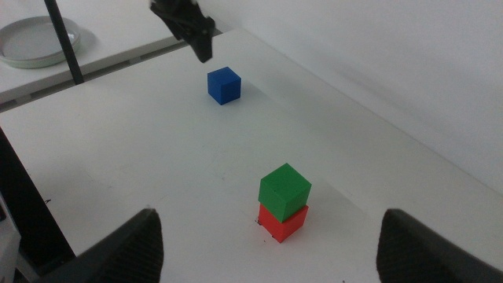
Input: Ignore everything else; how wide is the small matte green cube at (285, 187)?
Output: ~66 millimeters
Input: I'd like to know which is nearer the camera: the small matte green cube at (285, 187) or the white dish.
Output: The small matte green cube
